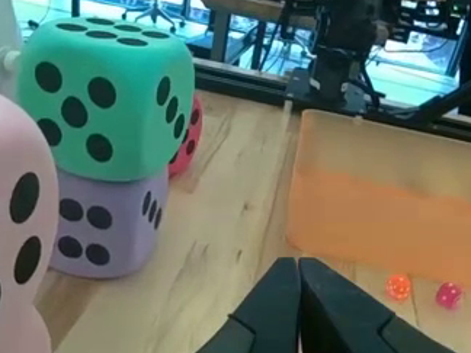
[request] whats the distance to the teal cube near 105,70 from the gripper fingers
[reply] 0.180 m away.
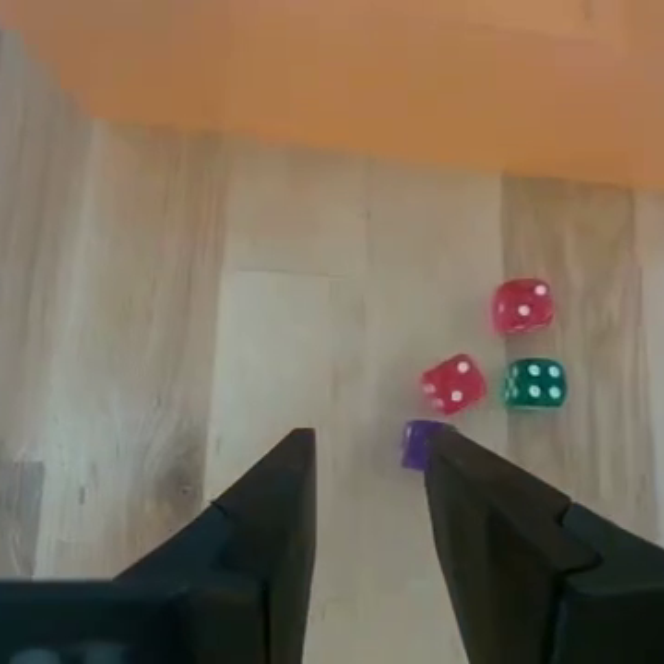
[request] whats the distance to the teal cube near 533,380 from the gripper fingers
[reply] 0.078 m away.
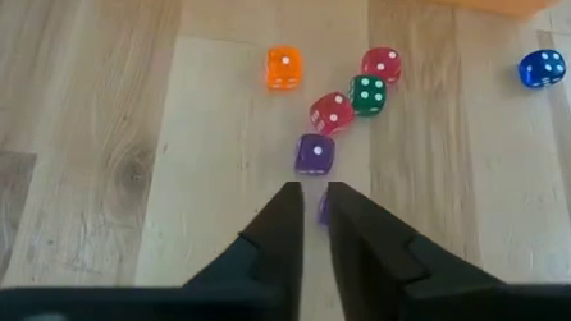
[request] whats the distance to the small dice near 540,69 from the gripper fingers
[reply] 0.143 m away.
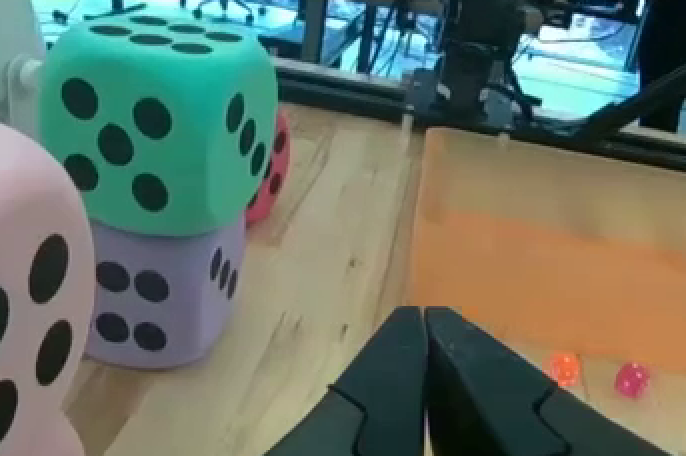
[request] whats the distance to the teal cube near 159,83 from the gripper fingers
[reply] 0.180 m away.
